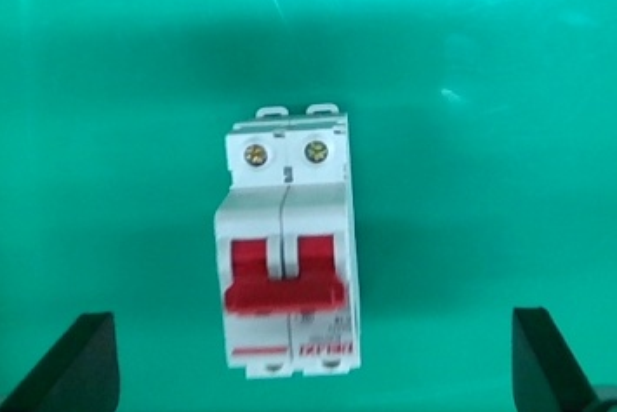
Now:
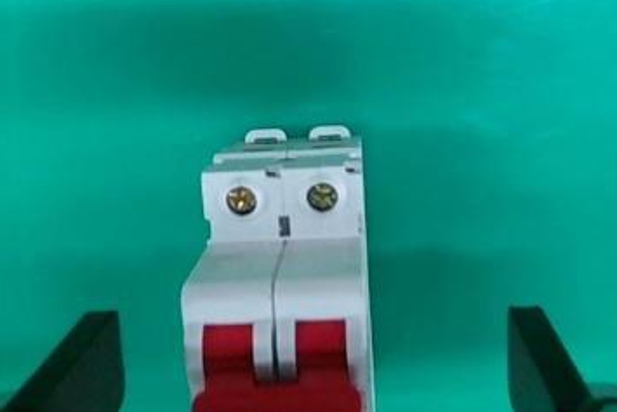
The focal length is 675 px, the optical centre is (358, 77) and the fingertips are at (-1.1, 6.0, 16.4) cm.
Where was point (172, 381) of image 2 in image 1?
[199, 308]
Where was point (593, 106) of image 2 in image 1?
[531, 87]
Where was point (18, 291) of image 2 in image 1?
[76, 244]
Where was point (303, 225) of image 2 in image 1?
[302, 173]
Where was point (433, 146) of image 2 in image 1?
[405, 120]
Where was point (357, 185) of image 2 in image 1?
[343, 142]
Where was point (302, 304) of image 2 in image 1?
[302, 223]
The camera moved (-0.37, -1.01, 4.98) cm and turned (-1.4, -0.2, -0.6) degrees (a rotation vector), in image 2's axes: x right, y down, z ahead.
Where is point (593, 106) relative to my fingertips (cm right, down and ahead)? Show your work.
Same point in image 1: (531, 87)
Lens distortion: small
Corrected for the turn = (531, 87) rotated by (1.4, 0.2, 0.6) degrees = (533, 72)
Parallax in x = 533 - 593 = -60 px
Pixels from centre = 533 - 358 = 175 px
Depth = (focal length × move right - pixels from centre × move ahead) / parallax = (675 × (-0.37) - 175 × 4.98) / (-60) = (-249.75 - 871.5) / (-60) = -1121.25 / (-60) = 18.7 cm
Right of the camera = (x - centre x) × depth / focal length = (593 - 358) × 18.7 / 675 = 6.5 cm
Down from the camera = (y - centre y) × depth / focal length = (106 - 77) × 18.7 / 675 = 0.8 cm
From the fingertips = (right, down, depth) - fingertips = (6.5, 0.8, 18.7) - (-1.1, 6.0, 16.4) = (7.6, -5.2, 2.3) cm
Would the fingertips close on that exact spot? no
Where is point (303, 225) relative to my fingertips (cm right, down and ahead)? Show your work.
Same point in image 1: (302, 173)
Lens distortion: small
Corrected for the turn = (302, 173) rotated by (1.4, 0.2, 0.6) degrees = (304, 156)
Parallax in y = 156 - 225 = -69 px
Pixels from centre = 156 - 77 = 79 px
Depth = (focal length × move down - pixels from centre × move ahead) / parallax = (675 × (-1.01) - 79 × 4.98) / (-69) = (-681.75 - 393.42) / (-69) = -1075.17 / (-69) = 15.6 cm
Right of the camera = (x - centre x) × depth / focal length = (303 - 358) × 15.6 / 675 = -1.3 cm
Down from the camera = (y - centre y) × depth / focal length = (225 - 77) × 15.6 / 675 = 3.4 cm
From the fingertips = (right, down, depth) - fingertips = (-1.3, 3.4, 15.6) - (-1.1, 6.0, 16.4) = (-0.2, -2.6, -0.8) cm
Would the fingertips close on that exact spot? no
